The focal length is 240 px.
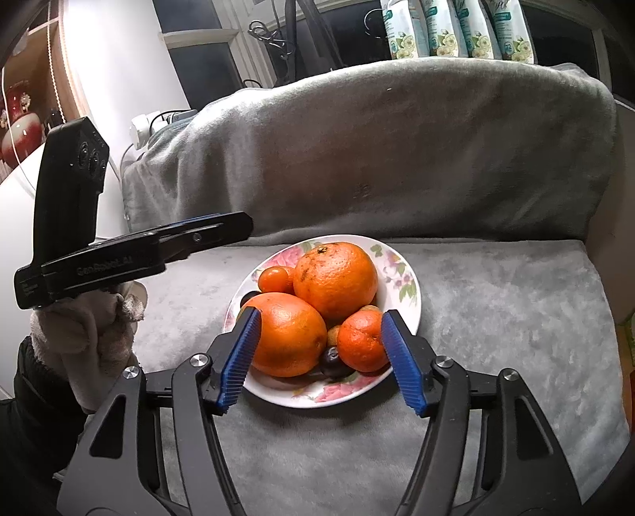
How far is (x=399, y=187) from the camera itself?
24.4cm

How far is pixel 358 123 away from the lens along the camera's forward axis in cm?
20.9

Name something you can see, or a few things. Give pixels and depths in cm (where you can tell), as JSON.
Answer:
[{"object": "floral plate", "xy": [401, 278], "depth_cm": 20.3}, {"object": "white cabinet", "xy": [23, 206]}, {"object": "small orange kumquat", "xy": [273, 278], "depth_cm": 20.7}, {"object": "mandarin", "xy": [362, 345], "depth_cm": 13.6}]

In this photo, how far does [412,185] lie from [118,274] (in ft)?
0.84

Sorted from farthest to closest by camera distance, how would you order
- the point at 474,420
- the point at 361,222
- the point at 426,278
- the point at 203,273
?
the point at 203,273, the point at 361,222, the point at 426,278, the point at 474,420

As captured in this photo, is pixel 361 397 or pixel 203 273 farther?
pixel 203 273

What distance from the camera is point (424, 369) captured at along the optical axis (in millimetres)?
73

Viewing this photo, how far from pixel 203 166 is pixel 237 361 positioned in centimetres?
30.2

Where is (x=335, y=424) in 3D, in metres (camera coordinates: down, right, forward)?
(0.127, 0.012, 0.146)

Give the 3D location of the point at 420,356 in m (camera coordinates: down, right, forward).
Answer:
(0.039, 0.038, 0.079)

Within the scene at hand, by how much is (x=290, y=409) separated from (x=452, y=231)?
0.800 ft

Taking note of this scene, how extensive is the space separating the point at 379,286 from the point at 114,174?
628 mm

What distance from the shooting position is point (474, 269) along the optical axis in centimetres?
21.0

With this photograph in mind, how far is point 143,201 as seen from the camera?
413 millimetres

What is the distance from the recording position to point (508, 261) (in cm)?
19.8

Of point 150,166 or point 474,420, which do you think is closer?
point 474,420

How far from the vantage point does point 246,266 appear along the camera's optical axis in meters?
0.33

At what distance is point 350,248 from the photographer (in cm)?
20.4
